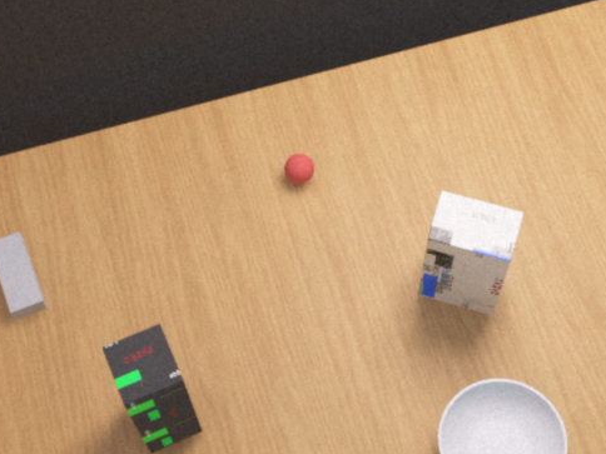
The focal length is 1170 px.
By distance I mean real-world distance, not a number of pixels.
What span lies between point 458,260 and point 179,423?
37.3 centimetres

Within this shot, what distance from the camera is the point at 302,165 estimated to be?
1529 mm

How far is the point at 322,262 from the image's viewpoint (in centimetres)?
151.2

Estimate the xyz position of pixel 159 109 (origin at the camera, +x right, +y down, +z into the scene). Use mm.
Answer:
(-215, -176, 1754)

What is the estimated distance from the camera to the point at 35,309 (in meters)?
1.484

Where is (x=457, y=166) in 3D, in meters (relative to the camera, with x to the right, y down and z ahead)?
(0.206, -0.080, 1.566)

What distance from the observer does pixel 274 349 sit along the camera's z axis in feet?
4.801

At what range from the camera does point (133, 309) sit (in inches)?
58.68

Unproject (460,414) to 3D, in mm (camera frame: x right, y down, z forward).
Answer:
(188, 224, 1405)

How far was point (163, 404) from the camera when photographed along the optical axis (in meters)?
1.277

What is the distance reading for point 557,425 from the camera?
138.1 centimetres

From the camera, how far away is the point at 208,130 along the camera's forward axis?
1.599m

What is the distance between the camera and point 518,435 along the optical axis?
140.6 centimetres

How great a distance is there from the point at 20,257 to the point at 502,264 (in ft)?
1.998

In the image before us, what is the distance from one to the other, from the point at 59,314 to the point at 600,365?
0.678 metres
